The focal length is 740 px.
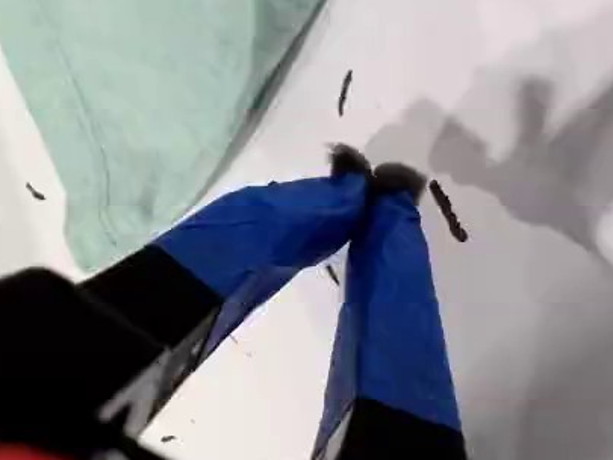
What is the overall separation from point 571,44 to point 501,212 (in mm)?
37

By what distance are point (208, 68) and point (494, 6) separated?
8.3cm

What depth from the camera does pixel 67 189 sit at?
25.4cm

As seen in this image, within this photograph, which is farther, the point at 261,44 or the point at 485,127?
the point at 261,44

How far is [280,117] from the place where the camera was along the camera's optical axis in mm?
194

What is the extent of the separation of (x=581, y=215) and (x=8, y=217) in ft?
0.694

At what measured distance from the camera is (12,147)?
0.272m

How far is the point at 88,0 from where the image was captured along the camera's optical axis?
0.750ft

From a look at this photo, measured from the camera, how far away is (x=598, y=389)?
153mm

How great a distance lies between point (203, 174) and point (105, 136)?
42 millimetres

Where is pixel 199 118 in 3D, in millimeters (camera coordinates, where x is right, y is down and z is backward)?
(-30, -31, -211)

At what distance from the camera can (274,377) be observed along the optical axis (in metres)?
0.210

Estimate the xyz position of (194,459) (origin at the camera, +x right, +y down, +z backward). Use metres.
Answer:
(-0.036, 0.073, -0.238)

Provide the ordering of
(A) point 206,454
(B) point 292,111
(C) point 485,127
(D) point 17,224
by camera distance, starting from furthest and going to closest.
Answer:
(D) point 17,224 > (A) point 206,454 > (B) point 292,111 > (C) point 485,127

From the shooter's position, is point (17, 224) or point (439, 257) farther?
point (17, 224)

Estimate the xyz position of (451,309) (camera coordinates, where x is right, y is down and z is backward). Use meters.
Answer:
(0.034, 0.019, -0.172)

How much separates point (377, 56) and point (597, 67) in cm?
5.1

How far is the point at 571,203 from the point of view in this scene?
15.0 centimetres

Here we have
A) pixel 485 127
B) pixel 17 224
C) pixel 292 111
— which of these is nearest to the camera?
pixel 485 127

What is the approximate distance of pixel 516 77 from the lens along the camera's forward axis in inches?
6.04

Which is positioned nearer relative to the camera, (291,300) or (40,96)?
(291,300)

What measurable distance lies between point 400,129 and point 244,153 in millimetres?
50

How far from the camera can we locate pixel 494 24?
155 mm
